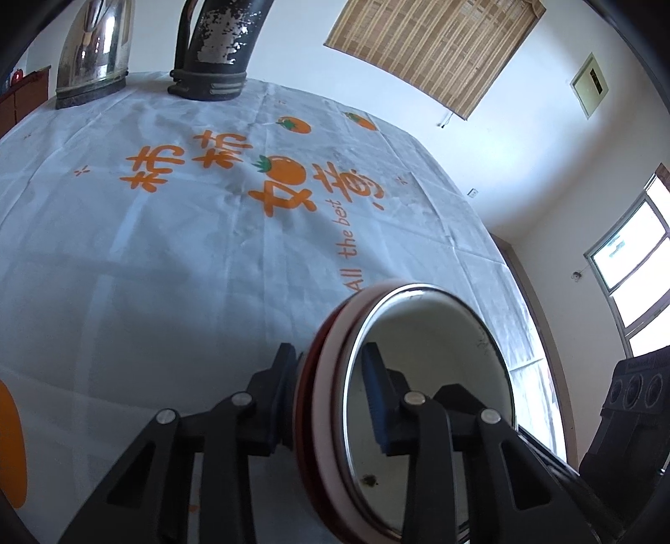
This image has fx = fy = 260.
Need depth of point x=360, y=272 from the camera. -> Approximately 0.200 m
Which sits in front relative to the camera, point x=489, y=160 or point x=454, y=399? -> Point x=454, y=399
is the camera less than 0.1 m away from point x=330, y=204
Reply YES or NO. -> NO
